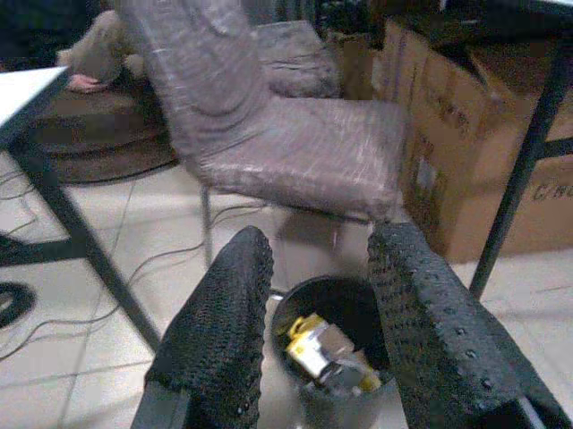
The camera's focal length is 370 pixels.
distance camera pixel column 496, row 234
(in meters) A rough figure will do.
0.74
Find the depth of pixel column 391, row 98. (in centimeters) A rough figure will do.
121
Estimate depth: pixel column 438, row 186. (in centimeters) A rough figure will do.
97
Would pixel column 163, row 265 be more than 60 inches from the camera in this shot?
No.
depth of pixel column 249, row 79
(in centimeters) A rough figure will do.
93
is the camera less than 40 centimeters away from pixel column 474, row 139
No.
